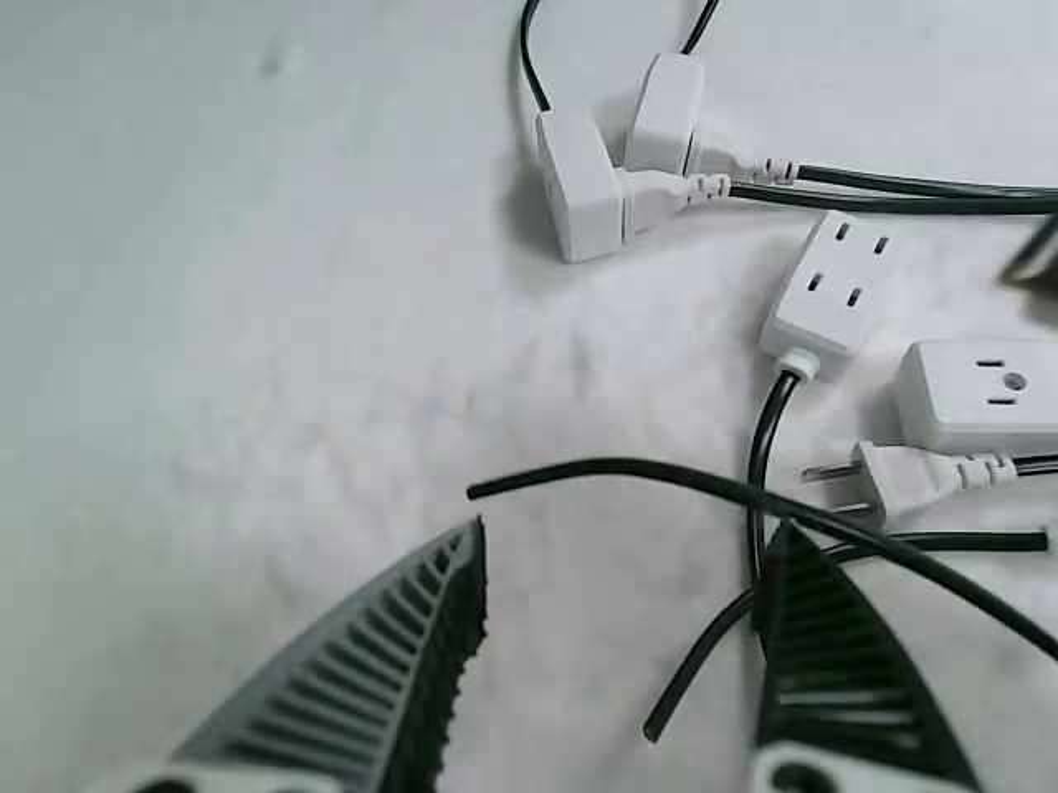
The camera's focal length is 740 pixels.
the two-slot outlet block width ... 2.8 centimeters
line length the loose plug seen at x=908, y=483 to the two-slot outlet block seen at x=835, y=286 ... 6.1 centimeters
